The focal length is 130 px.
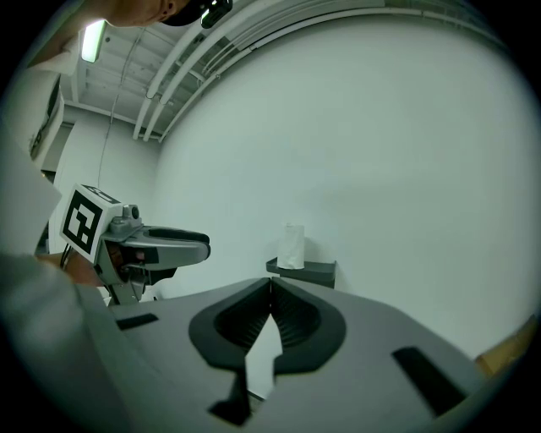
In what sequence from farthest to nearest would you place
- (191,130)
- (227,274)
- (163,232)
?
(191,130) > (227,274) > (163,232)

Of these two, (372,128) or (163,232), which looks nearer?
(163,232)

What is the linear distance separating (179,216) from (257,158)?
71.0cm

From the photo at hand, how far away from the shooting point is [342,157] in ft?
1.05

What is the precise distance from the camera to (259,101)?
20.05 inches

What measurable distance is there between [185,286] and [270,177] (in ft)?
2.95

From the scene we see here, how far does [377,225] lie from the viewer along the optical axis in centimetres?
26.7

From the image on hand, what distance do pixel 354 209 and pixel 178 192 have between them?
1074 millimetres

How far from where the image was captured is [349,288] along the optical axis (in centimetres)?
28.4

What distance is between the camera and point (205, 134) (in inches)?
28.50

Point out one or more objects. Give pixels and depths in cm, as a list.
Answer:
- roll (291, 246): 29.0 cm

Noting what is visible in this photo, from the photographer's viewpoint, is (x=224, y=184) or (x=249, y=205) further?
(x=224, y=184)

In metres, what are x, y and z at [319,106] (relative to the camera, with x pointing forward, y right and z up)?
(0.361, 0.172, 0.391)

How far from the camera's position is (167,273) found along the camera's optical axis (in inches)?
6.17

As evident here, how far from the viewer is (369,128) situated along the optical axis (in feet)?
0.92

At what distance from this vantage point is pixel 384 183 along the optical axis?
0.865 feet

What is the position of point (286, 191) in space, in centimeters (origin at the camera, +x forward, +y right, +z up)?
(40.2, 4.7, 7.5)

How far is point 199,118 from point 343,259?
1.35 meters
